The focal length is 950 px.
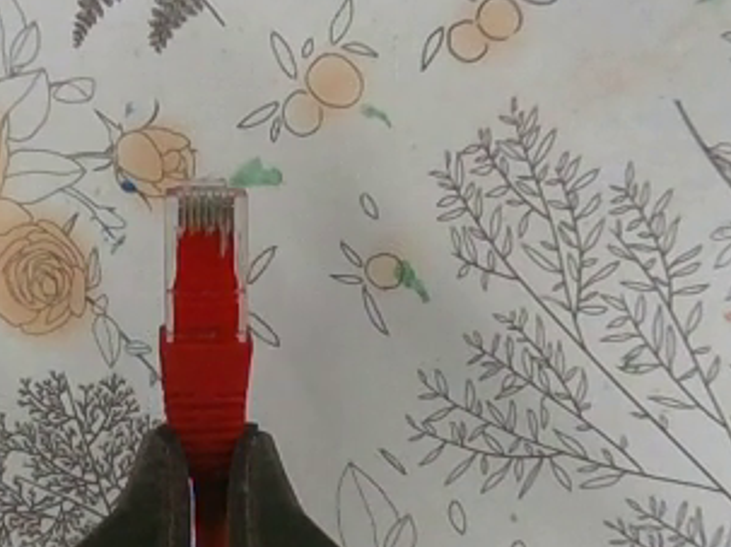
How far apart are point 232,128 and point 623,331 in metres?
0.095

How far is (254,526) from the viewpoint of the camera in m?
0.100

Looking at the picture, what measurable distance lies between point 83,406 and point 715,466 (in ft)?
0.461

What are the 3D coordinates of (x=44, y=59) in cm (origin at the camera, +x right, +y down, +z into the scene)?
(-7.4, -5.0, 21.5)

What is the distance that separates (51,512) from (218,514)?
0.362 feet

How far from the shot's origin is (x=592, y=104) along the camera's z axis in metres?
0.210

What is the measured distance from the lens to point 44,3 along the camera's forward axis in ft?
0.703

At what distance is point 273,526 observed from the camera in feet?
0.331

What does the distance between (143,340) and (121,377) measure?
1.0 centimetres

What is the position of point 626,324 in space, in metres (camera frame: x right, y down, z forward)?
(0.054, 0.011, 0.211)

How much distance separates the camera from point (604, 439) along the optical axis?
0.694 ft

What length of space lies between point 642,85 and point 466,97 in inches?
1.40

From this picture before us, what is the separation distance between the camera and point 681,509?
0.693 feet

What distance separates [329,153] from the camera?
0.212 meters

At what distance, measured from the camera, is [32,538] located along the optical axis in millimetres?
219

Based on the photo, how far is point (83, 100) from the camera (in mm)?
215

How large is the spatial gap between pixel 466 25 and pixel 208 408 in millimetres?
114

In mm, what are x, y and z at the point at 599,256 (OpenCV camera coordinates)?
(49, -3, 210)
